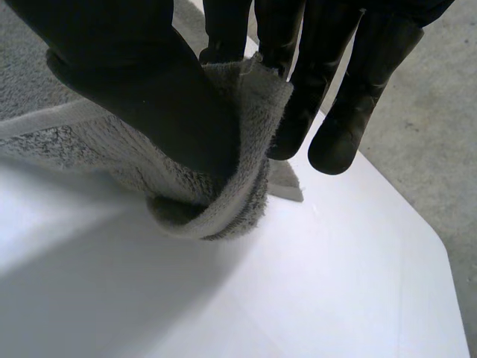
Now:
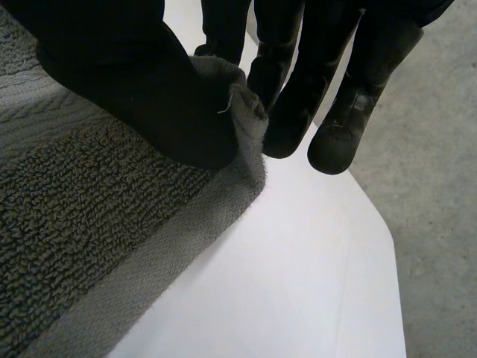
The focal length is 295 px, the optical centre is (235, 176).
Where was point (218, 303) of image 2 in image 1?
[316, 284]
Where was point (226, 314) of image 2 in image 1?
[322, 291]
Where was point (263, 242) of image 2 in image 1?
[336, 247]
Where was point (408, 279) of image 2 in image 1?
[467, 286]
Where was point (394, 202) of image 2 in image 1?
[442, 213]
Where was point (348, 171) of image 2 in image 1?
[392, 188]
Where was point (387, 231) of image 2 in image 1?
[438, 241]
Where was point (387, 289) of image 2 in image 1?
[443, 289]
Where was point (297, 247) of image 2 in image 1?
[360, 251]
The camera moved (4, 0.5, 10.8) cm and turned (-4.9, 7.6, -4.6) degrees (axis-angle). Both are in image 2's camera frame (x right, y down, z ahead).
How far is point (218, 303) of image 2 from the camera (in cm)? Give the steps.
Same point in image 1: (316, 284)
Lens distortion: small
Corrected for the turn = (316, 284) rotated by (4.9, -7.6, 4.6) degrees = (266, 258)
Parallax in x = 266 - 218 = 48 px
Pixels from centre = 266 - 235 = 31 px
Depth = (focal length × move right - pixels from centre × move ahead) / parallax = (295 × 4 - 31 × 10.8) / 48 = (1180 - 334.8) / 48 = 845.2 / 48 = 17.6 cm
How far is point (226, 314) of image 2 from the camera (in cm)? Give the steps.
Same point in image 1: (322, 291)
Lens distortion: small
Corrected for the turn = (322, 291) rotated by (4.9, -7.6, 4.6) degrees = (271, 265)
Parallax in y = 265 - 314 = -49 px
Pixels from centre = 265 - 176 = 89 px
Depth = (focal length × move down - pixels from centre × move ahead) / parallax = (295 × 0.5 - 89 × 10.8) / (-49) = (147.5 - 961.2) / (-49) = -813.7 / (-49) = 16.6 cm
